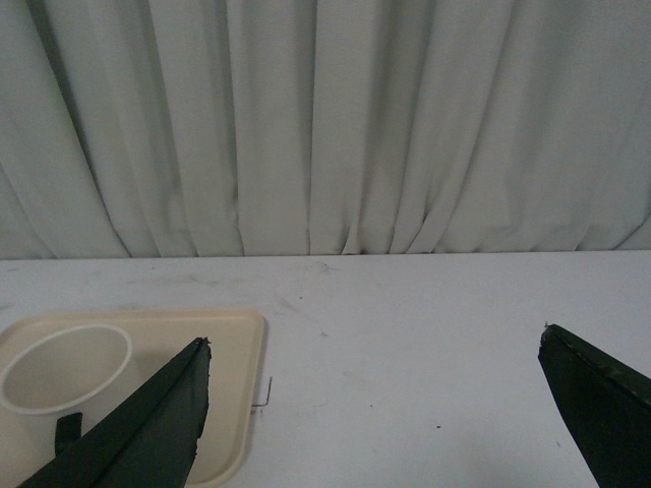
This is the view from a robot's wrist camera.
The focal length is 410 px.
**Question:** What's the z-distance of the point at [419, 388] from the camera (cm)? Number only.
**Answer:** 41.1

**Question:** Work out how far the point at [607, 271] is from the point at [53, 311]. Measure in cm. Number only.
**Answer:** 77.4

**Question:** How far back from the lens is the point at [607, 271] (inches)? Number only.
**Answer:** 23.3

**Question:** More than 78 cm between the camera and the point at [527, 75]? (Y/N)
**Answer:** N.

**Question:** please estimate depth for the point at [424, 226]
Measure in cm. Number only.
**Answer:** 59.0

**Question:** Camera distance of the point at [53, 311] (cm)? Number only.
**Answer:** 52.3

